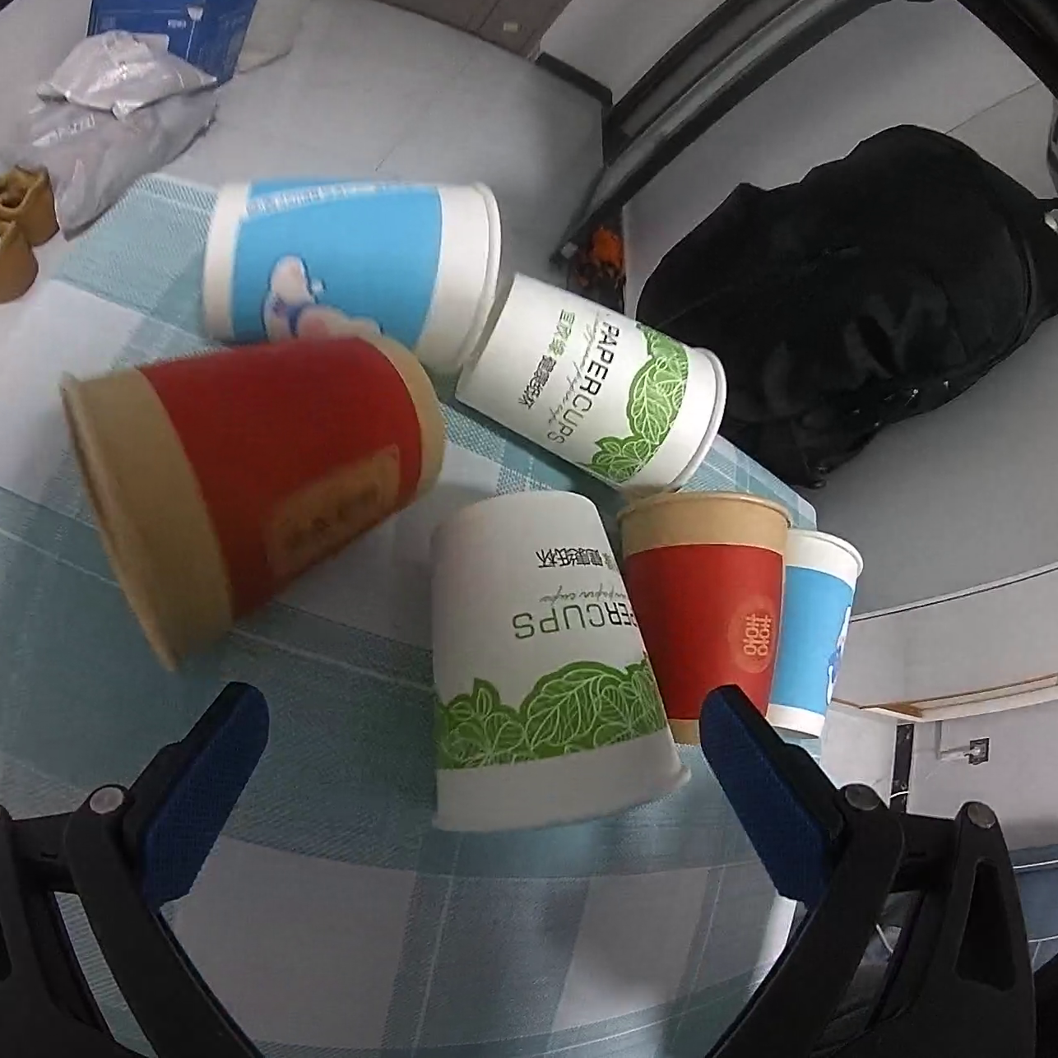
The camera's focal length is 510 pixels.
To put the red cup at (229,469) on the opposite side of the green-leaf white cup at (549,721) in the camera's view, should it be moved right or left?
Right
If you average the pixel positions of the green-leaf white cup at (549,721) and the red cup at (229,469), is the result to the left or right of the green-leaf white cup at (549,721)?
Left
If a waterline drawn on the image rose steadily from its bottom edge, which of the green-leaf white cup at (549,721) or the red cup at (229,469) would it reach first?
The green-leaf white cup
